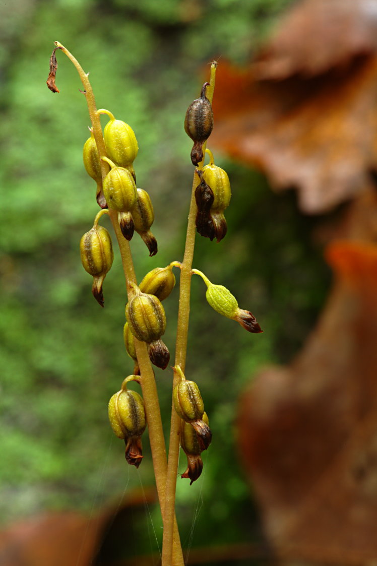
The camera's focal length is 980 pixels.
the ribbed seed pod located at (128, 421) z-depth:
14.1 centimeters
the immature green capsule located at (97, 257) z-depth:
14.0 centimeters
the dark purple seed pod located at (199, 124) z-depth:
13.4 centimeters
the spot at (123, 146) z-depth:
13.7 centimeters
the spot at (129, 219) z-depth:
13.6 centimeters
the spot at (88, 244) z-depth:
14.0 centimeters
